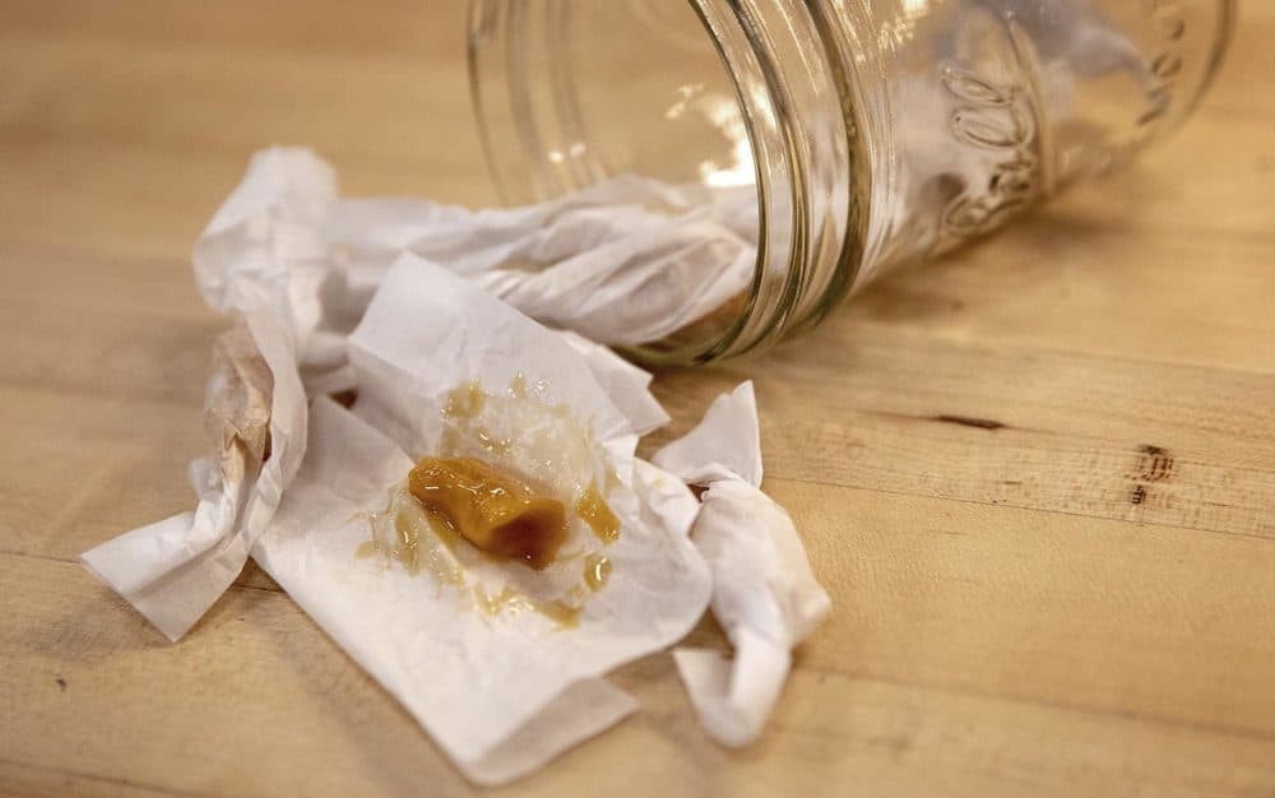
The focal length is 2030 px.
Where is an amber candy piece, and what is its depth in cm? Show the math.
Location: (491, 509)
Endpoints: (412, 469), (560, 544)
Size in the image = sqrt((560 - 412)^2 + (544 - 469)^2) = 166 px
Real size: about 2.6 cm
Depth = focal length * real size / size in the image = 2030 * 2.6 / 166 = 31.8 cm
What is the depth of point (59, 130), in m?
0.440
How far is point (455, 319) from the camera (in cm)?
34.3
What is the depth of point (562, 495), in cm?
32.5
